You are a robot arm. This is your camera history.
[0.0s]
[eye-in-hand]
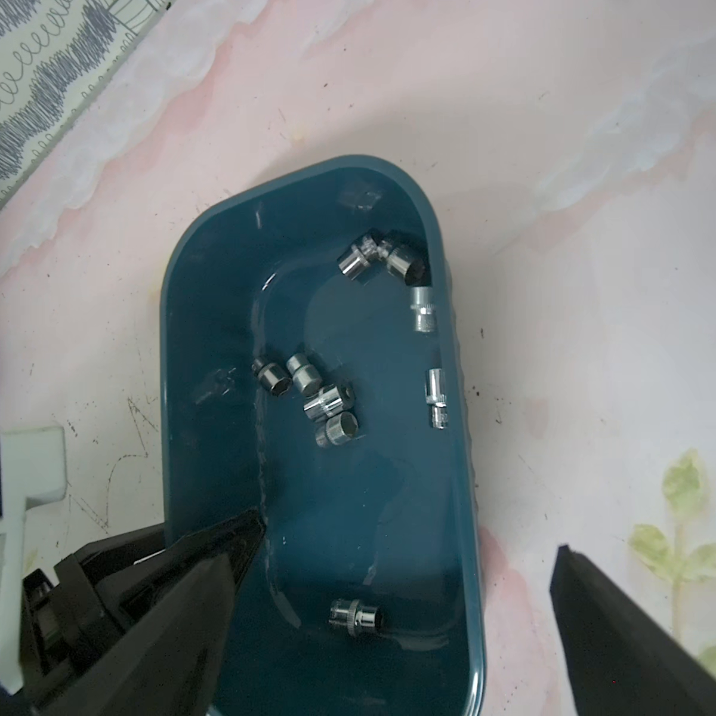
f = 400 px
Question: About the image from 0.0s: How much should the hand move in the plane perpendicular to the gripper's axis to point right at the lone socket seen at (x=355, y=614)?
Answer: Left 18 mm, down 136 mm

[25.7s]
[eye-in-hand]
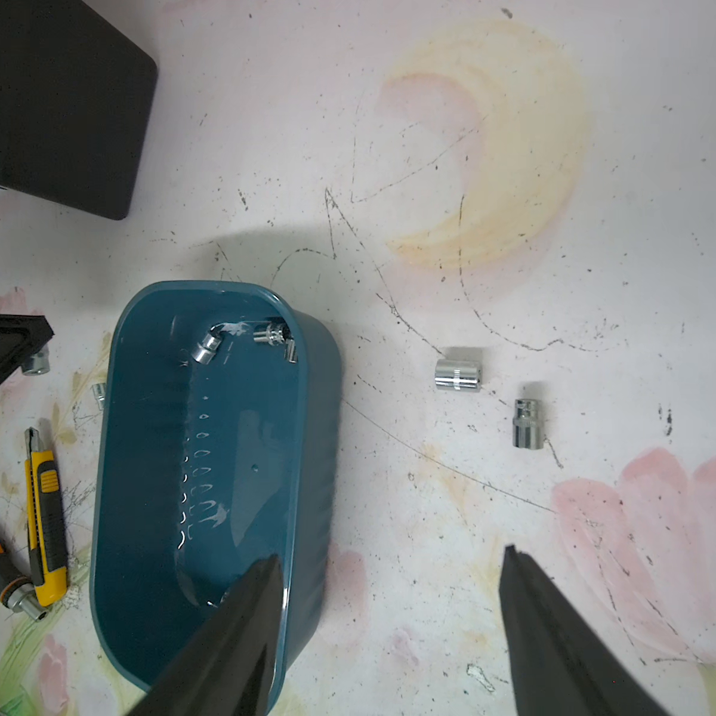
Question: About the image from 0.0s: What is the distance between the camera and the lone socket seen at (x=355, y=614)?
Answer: 225 mm

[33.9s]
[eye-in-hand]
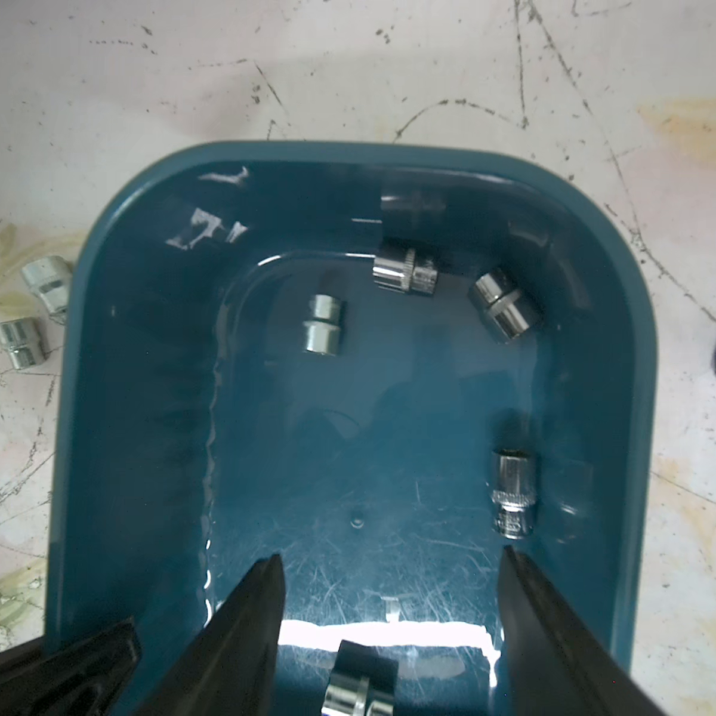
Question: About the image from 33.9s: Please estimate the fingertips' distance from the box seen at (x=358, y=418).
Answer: 89 mm

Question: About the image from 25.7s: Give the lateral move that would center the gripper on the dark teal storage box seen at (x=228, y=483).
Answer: Left 126 mm

